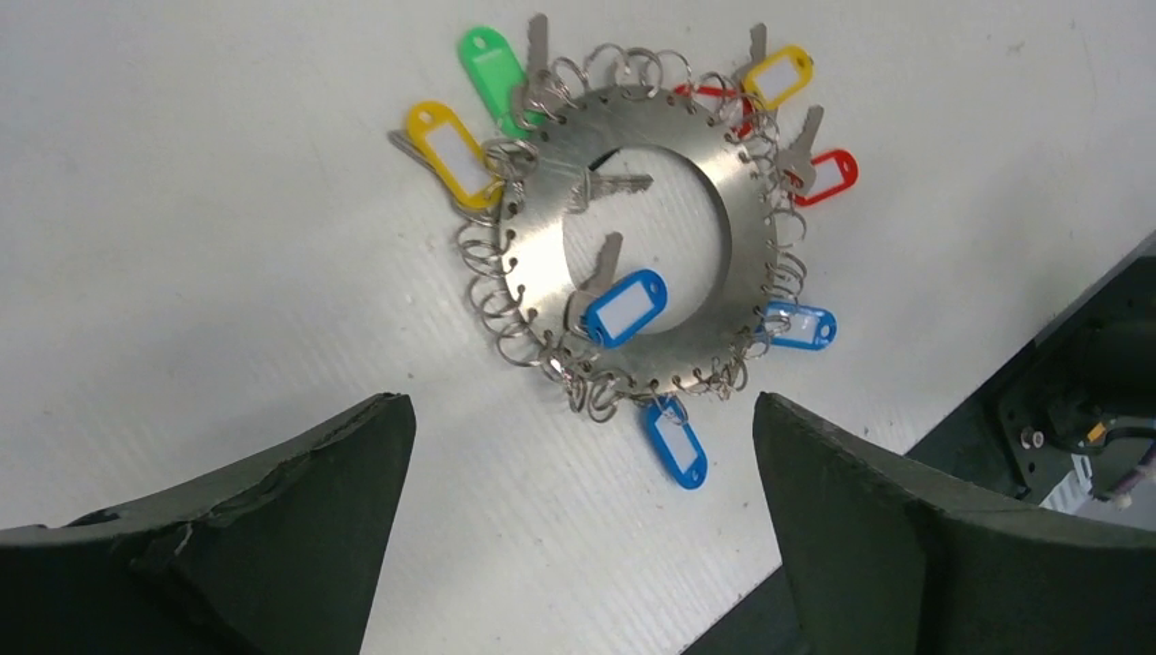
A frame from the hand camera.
Input: Looking from the bottom of the picture upward, is the green tag near (487, 57) seen later than the blue-tagged key near (631, 303)?
Output: yes
Input: If the blue tag near (813, 330) were nudged slightly leftward in the image, would it get farther sideways from the blue-tagged key near (631, 303)?
Output: no
Input: Which direction, right or left, in the image should the blue tag near (813, 330) be carried to place it onto the green tag near (487, 57)?
Output: left
